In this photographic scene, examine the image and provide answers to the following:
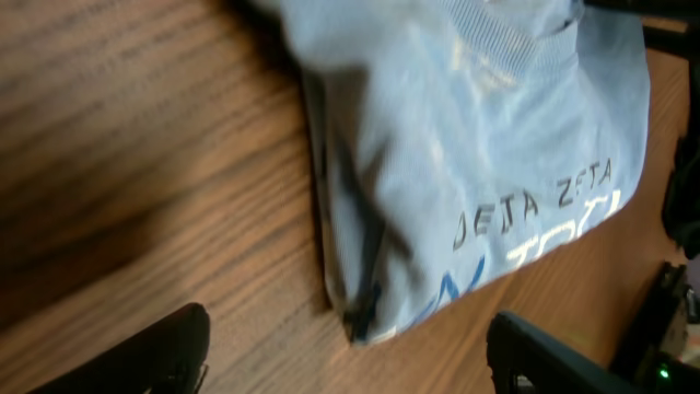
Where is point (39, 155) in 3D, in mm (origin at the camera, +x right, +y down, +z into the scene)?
(-88, -12, 99)

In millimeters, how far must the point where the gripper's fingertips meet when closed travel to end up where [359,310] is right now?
56

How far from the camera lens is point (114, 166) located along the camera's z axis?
0.109 m

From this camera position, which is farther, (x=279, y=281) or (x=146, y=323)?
(x=279, y=281)

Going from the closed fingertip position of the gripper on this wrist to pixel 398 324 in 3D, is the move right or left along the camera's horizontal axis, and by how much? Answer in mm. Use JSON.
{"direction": "right", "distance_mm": 21}

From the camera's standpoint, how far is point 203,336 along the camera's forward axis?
9.5 cm

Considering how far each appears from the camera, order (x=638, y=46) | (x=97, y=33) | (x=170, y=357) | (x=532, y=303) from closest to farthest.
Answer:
(x=170, y=357) → (x=97, y=33) → (x=638, y=46) → (x=532, y=303)

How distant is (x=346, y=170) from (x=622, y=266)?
1.161 feet

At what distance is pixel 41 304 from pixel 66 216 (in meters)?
0.026

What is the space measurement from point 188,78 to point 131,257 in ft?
0.202

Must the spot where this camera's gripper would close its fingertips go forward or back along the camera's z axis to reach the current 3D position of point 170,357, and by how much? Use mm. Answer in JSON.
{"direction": "back", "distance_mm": 19}

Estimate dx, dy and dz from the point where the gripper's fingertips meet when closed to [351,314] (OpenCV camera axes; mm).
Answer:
(1, 16, 56)

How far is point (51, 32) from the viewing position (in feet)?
0.322

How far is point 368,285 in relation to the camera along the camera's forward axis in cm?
14.7

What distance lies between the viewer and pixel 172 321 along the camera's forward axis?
80mm

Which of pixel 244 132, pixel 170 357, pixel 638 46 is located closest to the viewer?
pixel 170 357

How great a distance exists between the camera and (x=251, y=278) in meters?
0.137

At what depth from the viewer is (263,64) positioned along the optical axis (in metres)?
0.132

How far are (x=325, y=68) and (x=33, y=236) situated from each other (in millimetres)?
103

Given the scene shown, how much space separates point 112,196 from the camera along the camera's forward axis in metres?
0.109

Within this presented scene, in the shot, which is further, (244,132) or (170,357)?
(244,132)

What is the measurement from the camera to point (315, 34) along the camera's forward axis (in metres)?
0.126

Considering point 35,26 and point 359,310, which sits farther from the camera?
point 359,310

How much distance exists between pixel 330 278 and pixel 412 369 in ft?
0.268

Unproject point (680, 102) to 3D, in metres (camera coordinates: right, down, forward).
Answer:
(0.378, -0.110, 0.403)

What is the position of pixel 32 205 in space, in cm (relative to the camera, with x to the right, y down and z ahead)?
(-9.0, 0.2, 9.9)
